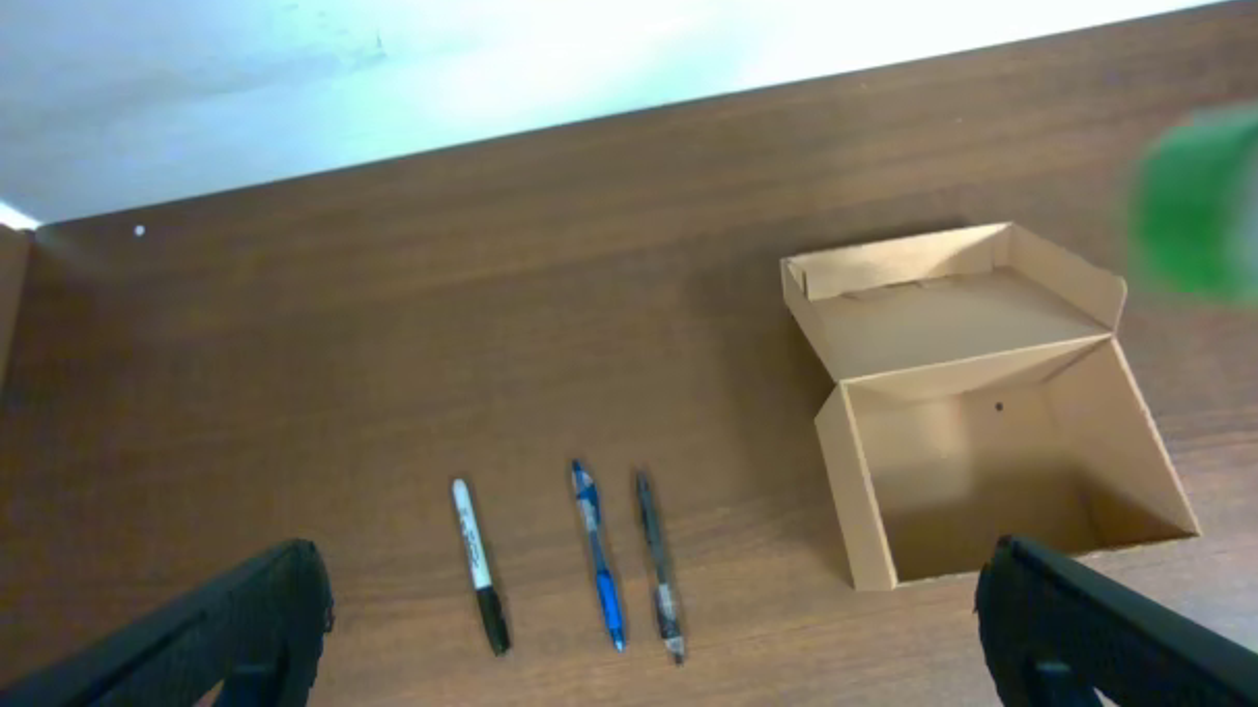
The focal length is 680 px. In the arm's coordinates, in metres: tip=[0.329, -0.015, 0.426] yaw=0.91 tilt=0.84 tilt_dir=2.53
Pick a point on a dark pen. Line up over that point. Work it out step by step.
Dark pen: at (666, 596)
Going straight down, the gripper lands at: (698, 602)
Offset right in the picture ≈ -0.024 m
Offset up in the picture ≈ 0.004 m
Picture right, in the arm's axes = (cos(yaw), sin(yaw)) = (cos(0.91), sin(0.91)) = (0.614, 0.790)
Picture up, in the arm's axes = (-sin(yaw), cos(yaw)) = (-0.790, 0.614)
Move = offset right × picture right + offset up × picture up = -0.024 × (0.614, 0.790) + 0.004 × (-0.790, 0.614) = (-0.018, -0.017) m
Target = tip + move = (0.329, -0.015) + (-0.018, -0.017) = (0.311, -0.032) m
Length of the move = √((-0.018)² + (-0.017)²) = 0.025 m
Lined up to begin with (within 0.02 m)? 0.025 ≥ 0.02, so no
